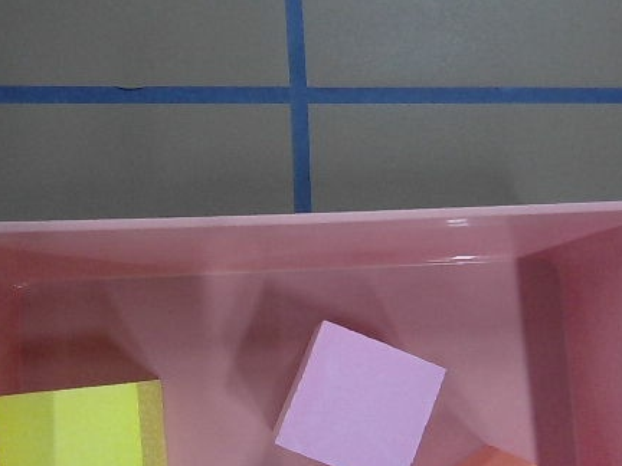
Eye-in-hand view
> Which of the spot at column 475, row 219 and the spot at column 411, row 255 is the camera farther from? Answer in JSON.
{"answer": "spot at column 411, row 255"}
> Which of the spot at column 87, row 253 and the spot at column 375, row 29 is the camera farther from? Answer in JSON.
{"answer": "spot at column 375, row 29"}
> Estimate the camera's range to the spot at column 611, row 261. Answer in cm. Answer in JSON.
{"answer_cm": 33.5}
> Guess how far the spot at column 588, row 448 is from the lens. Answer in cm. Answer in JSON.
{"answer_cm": 35.6}
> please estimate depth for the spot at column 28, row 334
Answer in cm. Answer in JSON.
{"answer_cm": 35.5}
